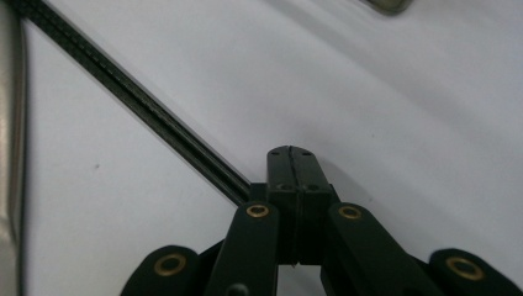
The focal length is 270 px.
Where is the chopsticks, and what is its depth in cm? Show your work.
Pixel: (141, 104)
Edges: (124, 104), (140, 86)
Span in pixels = √((140 − 124)² + (104 − 86)²) = 24 px
True span ≈ 1.0 cm
Distance from the camera = focal length × true span / span in pixels = 270 × 1.0 / 24 = 11.2 cm
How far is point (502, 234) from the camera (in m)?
0.102
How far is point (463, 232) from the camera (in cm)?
10.3
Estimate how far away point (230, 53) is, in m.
0.124
